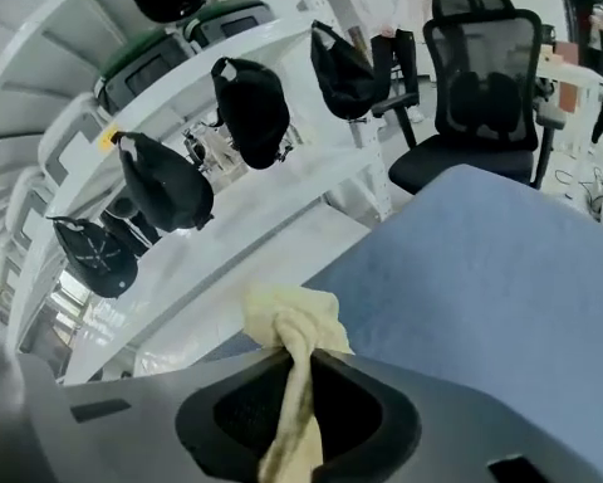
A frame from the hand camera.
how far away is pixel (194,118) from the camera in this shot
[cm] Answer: 76.5 cm
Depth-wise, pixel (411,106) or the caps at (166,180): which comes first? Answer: the caps at (166,180)
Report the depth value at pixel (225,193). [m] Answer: 0.891 m
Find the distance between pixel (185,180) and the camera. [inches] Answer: 14.1 in
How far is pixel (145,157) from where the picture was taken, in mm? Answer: 307 mm
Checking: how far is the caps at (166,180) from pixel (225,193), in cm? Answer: 57.6 cm
